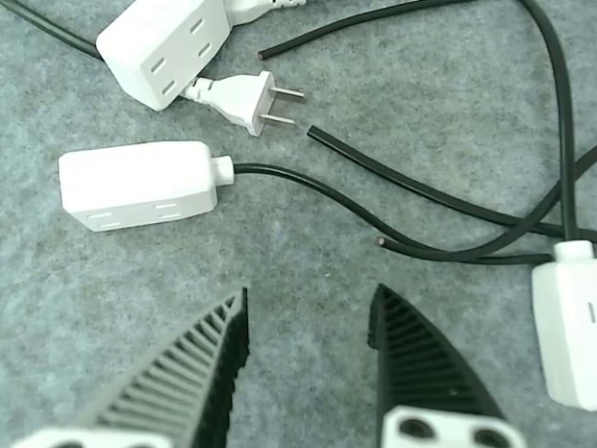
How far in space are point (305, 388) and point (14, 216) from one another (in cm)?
13.0

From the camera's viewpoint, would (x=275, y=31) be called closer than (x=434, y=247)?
No

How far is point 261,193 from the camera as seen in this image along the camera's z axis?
176 millimetres

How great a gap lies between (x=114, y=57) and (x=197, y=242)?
0.07 m

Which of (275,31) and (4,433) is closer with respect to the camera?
(4,433)

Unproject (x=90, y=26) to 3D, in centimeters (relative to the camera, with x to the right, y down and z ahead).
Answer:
(-9.3, -8.9, 19.6)

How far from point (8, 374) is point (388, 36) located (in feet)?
0.68

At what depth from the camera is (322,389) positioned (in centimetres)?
15.6

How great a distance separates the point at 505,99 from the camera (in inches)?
7.70

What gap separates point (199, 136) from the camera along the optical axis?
183mm

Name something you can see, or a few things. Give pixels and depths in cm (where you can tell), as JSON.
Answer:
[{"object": "loose two-prong plug", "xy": [247, 98], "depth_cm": 17.4}, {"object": "black cord", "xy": [282, 172]}]

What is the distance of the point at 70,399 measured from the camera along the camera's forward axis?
0.496 ft

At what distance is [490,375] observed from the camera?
160 millimetres

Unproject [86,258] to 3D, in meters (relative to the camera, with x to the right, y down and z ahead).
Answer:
(-0.081, 0.013, 0.166)

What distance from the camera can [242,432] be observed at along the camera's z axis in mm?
151

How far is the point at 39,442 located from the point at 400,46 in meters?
0.20

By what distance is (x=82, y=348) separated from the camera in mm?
156

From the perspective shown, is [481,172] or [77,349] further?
[481,172]
